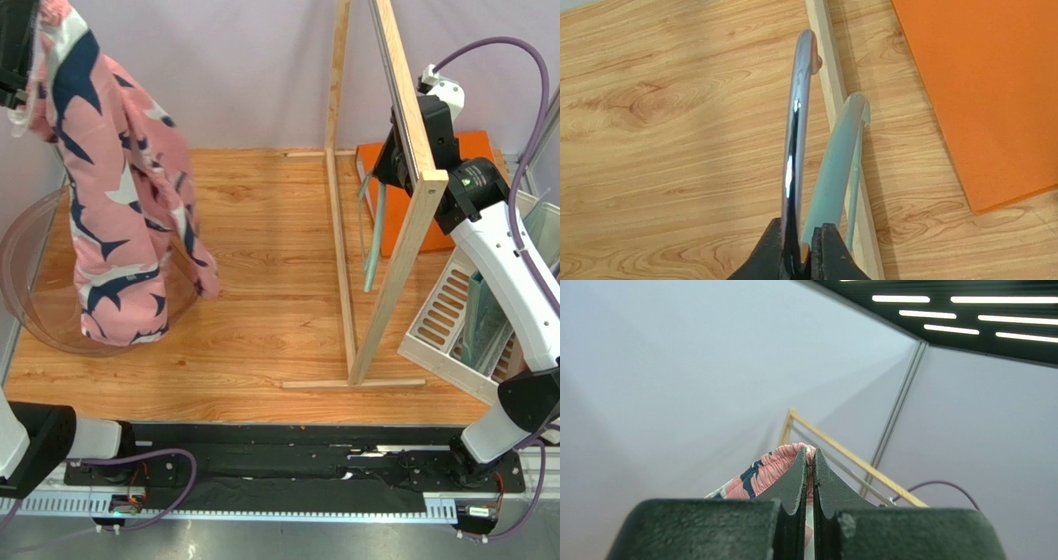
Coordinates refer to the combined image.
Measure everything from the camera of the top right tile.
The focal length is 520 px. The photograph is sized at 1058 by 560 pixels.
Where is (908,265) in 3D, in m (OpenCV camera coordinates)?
(0.091, 0.115, 0.466)

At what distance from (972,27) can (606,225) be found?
433 millimetres

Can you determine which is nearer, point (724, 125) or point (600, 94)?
point (724, 125)

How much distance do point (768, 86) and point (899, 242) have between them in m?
0.214

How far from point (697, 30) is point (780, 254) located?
0.520m

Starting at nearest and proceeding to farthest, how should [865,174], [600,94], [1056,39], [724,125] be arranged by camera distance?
[1056,39] < [865,174] < [724,125] < [600,94]

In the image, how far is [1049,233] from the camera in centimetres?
43.8

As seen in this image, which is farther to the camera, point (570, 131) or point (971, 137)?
point (570, 131)

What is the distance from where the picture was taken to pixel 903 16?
46.3 cm

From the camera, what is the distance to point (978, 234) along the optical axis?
45.5 centimetres

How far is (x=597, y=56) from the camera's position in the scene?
633mm

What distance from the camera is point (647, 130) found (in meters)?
0.586

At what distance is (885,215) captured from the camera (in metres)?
0.484

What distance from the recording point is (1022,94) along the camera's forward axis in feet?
1.462

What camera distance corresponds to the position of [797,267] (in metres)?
0.107

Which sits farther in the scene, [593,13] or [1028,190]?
[593,13]

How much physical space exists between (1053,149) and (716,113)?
337 mm

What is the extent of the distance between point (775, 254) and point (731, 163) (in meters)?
0.436

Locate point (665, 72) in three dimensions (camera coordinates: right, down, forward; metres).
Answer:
(-0.164, -0.078, 0.598)

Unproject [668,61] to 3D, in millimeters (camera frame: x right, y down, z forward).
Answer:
(-161, -90, 601)

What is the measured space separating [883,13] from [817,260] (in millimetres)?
457

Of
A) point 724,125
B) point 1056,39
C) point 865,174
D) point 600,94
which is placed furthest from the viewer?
point 600,94

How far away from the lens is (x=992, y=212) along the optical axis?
45.6 centimetres
